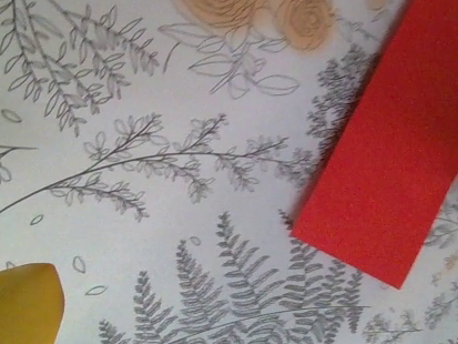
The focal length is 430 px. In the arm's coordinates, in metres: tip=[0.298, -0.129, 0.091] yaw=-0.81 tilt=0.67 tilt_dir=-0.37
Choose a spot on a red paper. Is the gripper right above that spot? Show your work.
Red paper: pixel (453, 54)
Where the gripper would land: (149, 189)
Error right in the image ≈ 0.171 m
Error up in the image ≈ 0.043 m
Image right, in the arm's axes = (cos(yaw), sin(yaw)) = (cos(-0.81), sin(-0.81)) = (0.689, -0.724)
Image up, in the arm's axes = (-sin(yaw), cos(yaw)) = (0.724, 0.689)
Move = error right * image right + error up * image up = 0.171 * (0.689, -0.724) + 0.043 * (0.724, 0.689) = (0.149, -0.094) m
Target = tip + move = (0.298, -0.129) + (0.149, -0.094) = (0.447, -0.223) m
Distance to move = sqrt(0.149^2 + (-0.094)^2) = 0.176 m
Lined up (within 0.02 m)? 0.176 >= 0.02, so no
